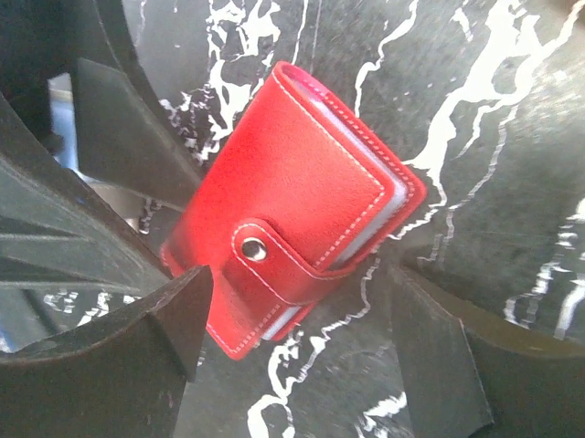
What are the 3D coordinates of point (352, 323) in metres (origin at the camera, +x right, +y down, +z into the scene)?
(0.026, 0.046, 0.172)

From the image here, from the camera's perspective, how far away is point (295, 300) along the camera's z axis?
13.4 cm

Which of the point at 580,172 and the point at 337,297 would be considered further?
the point at 337,297

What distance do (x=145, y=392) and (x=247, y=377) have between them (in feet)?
0.42

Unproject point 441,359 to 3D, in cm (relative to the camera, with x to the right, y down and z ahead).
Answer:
(3.3, 3.1, 8.5)

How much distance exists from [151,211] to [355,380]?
0.15 m

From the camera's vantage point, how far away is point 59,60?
171 mm

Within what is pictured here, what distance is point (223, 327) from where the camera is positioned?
152 mm

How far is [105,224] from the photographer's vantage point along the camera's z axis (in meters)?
0.14

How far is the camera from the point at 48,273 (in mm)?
152

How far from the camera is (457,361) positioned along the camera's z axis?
76 mm

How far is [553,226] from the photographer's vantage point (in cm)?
12.5

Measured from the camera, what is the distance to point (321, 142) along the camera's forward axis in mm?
125

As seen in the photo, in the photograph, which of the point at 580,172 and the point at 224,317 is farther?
the point at 224,317

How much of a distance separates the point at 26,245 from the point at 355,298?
0.13 metres

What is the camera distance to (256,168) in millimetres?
141

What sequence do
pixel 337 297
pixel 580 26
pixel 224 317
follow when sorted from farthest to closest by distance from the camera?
pixel 337 297
pixel 224 317
pixel 580 26

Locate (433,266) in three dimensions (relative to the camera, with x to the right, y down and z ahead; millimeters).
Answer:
(54, 18, 149)

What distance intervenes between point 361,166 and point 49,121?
6.37 inches

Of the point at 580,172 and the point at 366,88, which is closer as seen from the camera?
the point at 580,172

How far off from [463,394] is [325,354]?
0.11m

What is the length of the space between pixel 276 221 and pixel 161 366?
5.6 cm

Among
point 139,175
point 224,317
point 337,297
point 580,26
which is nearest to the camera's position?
point 580,26
